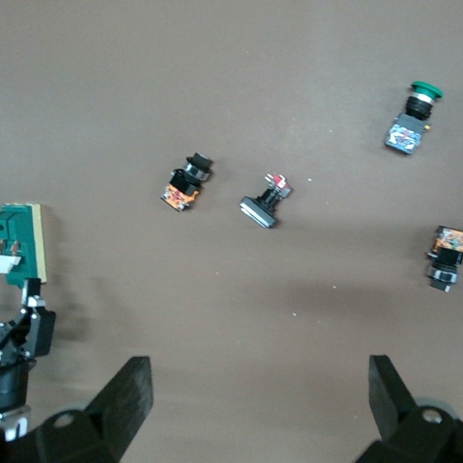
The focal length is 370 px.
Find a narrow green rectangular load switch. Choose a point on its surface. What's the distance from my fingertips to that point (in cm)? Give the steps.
Where the fingertips would meet: pixel (260, 368), depth: about 16.4 cm
Narrow green rectangular load switch: pixel (15, 226), depth: about 51.2 cm
Ahead = object depth - fingertip depth = 51.2 - 16.4 = 34.8 cm
Right of the fingertips: about -36.2 cm
Down from the fingertips: about -6.9 cm
Total distance = sqrt(ahead^2 + right^2 + down^2) = sqrt(34.8^2 + (-36.2)^2 + (-6.9)^2) = 50.7 cm
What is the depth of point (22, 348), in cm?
48.3
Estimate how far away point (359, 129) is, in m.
0.463
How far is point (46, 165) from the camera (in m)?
0.539
